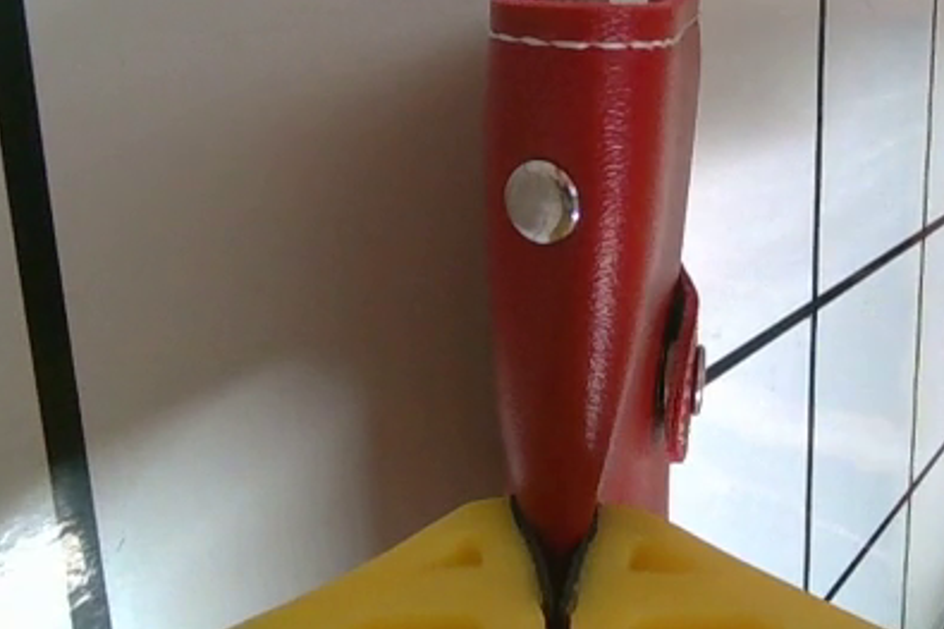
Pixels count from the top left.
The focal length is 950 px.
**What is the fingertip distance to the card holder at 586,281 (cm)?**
About 3.2 cm straight-line.

